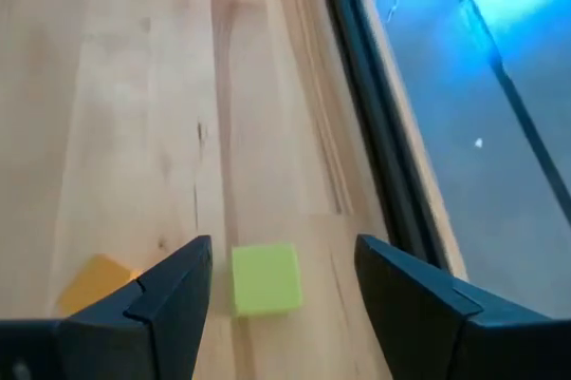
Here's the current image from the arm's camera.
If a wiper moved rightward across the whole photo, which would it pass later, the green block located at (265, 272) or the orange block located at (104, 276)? the green block
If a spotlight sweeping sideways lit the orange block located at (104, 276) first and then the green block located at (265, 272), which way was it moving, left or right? right
